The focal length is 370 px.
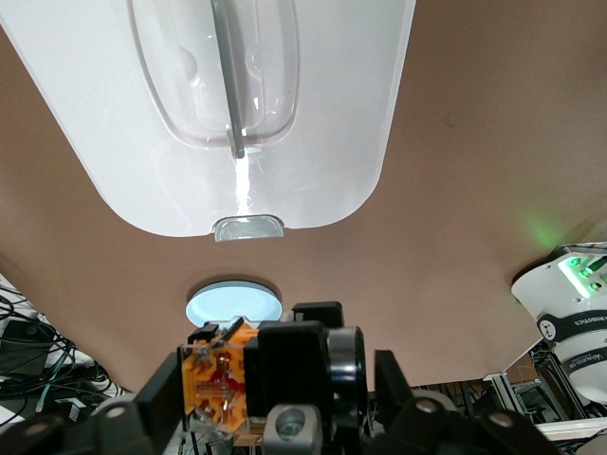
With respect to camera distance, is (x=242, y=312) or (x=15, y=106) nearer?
(x=15, y=106)

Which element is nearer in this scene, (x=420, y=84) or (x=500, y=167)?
(x=420, y=84)

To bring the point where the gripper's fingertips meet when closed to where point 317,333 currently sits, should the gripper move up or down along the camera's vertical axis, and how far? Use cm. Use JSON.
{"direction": "up", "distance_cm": 2.4}

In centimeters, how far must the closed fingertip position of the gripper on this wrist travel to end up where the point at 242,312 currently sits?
57.2

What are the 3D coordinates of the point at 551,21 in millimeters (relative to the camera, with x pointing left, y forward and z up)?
(-257, 380, 217)

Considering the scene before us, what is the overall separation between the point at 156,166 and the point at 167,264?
0.372m

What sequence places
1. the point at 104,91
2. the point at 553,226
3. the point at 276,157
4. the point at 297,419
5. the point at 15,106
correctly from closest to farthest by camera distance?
the point at 297,419 → the point at 104,91 → the point at 276,157 → the point at 15,106 → the point at 553,226

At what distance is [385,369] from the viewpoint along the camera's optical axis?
0.133 metres

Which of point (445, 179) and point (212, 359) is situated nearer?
point (212, 359)

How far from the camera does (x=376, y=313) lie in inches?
31.87

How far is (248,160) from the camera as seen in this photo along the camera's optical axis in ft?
0.934

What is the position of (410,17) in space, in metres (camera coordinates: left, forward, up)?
(-0.064, 0.224, 0.130)

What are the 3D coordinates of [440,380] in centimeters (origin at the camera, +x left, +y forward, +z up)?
(-44.3, 119.7, -49.8)

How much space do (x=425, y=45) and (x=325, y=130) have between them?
0.198 m

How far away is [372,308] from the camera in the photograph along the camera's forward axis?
31.23 inches

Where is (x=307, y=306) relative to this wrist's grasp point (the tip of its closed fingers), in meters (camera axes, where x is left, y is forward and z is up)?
(-0.012, 0.026, 0.020)

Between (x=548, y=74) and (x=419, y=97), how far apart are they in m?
0.152

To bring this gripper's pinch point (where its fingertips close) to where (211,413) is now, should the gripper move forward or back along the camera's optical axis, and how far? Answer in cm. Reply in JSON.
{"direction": "back", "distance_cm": 3.0}

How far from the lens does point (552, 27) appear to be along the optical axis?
38.4 centimetres

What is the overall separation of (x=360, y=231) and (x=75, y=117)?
1.440ft

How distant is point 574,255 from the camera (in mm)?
684

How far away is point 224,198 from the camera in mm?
310

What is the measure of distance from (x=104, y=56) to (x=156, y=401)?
0.200 metres

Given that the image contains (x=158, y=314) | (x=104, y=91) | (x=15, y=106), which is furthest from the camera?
(x=158, y=314)

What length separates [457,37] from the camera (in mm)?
382

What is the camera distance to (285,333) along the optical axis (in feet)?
0.422

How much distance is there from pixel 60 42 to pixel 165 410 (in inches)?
8.27
